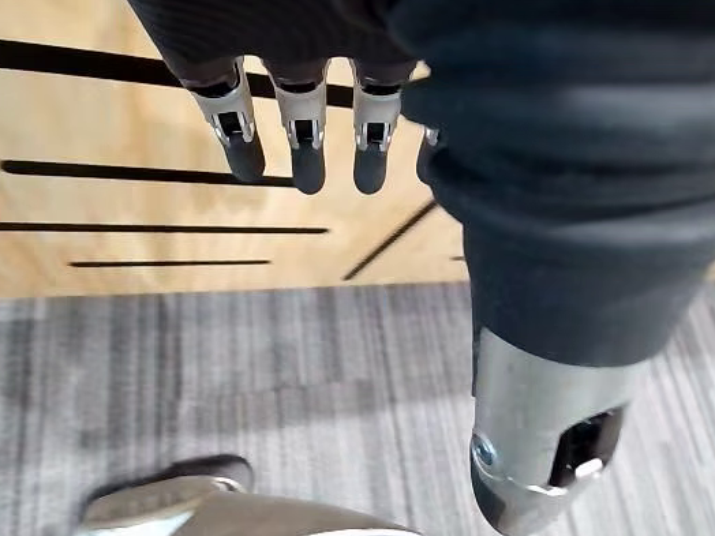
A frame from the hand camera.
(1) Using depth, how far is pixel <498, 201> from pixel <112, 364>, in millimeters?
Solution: 628 millimeters.
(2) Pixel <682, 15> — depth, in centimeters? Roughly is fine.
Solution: 5 centimeters.
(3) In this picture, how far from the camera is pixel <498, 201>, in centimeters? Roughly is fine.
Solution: 7 centimeters.
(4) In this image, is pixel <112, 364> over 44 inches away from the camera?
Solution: No.
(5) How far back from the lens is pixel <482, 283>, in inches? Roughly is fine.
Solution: 3 inches.
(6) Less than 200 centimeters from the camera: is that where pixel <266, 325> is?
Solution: Yes.
